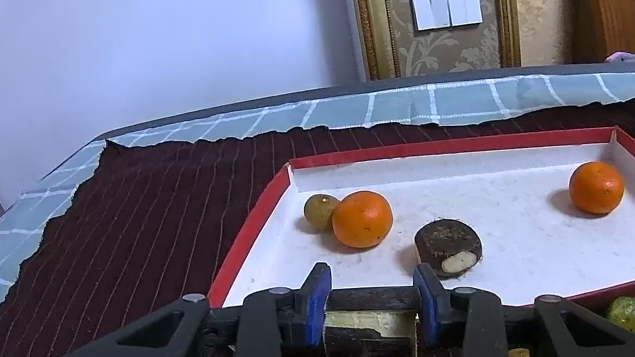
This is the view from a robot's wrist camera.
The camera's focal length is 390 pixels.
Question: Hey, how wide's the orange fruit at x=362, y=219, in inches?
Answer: 1.7 in

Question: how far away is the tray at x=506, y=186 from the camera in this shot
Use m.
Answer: 0.318 m

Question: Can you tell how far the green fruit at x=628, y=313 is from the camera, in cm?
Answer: 15.5 cm

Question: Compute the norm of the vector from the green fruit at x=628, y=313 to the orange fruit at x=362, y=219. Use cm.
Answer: 17.9 cm

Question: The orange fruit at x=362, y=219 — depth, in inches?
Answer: 10.5 in

